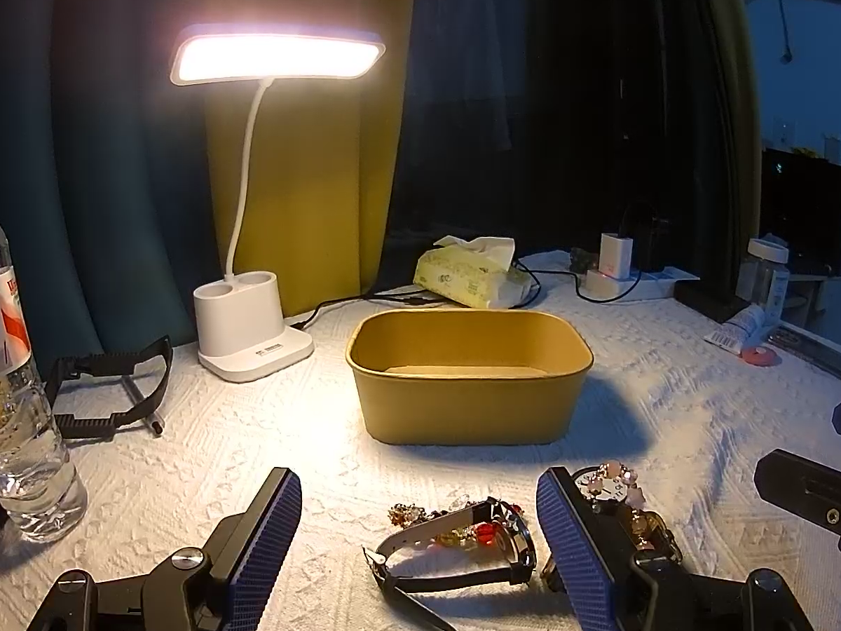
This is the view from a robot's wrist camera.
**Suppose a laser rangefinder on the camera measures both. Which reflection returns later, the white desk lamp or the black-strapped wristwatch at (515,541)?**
the white desk lamp

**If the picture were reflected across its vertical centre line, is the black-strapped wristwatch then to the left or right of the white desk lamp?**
left

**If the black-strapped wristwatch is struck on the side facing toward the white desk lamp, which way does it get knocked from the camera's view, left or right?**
right

